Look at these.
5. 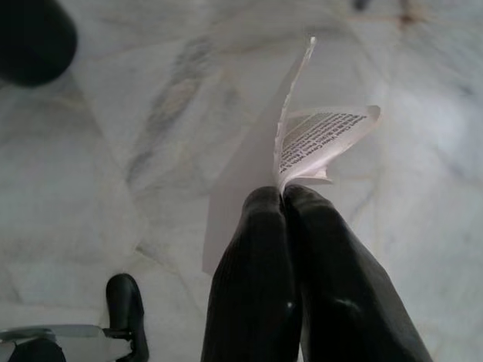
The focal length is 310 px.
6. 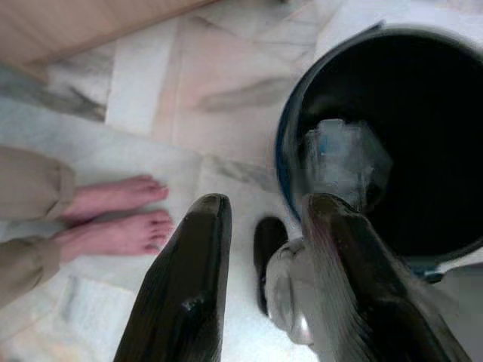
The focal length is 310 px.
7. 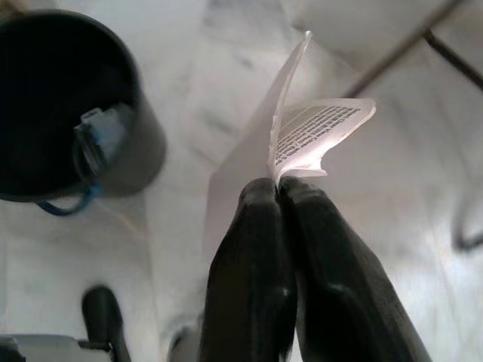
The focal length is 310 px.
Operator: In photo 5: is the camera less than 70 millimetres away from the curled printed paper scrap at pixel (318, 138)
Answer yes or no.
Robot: No
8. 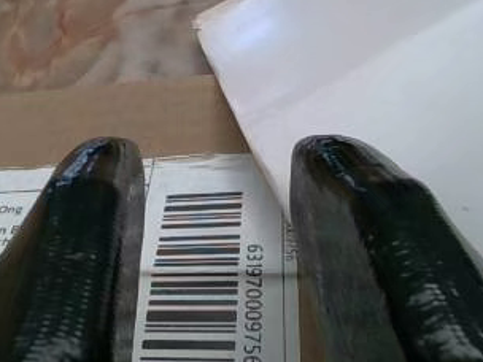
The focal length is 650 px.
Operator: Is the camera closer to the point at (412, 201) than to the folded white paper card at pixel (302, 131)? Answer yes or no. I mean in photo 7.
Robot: No
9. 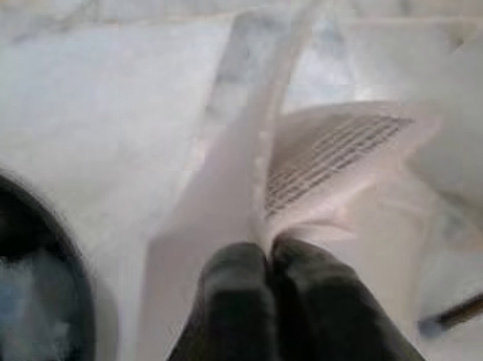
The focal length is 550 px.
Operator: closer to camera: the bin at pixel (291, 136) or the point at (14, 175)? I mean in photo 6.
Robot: The bin at pixel (291, 136)
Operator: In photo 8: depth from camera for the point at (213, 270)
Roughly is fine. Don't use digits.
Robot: One hundred twenty-four millimetres
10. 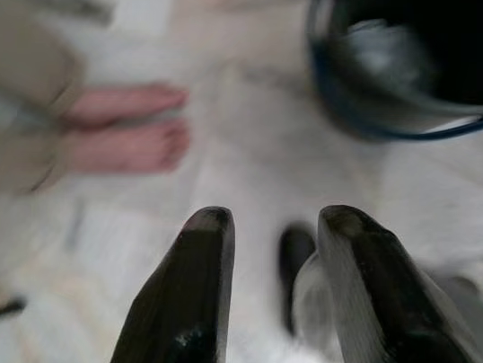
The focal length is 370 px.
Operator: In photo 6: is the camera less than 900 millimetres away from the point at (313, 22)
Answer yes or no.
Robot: Yes
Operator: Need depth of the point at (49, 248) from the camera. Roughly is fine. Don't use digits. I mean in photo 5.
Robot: Seven hundred twenty millimetres
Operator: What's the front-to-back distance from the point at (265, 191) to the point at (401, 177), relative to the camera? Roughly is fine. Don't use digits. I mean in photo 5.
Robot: Six hundred eight millimetres
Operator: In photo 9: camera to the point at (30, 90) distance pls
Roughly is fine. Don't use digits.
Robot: Seven hundred fifty-nine millimetres
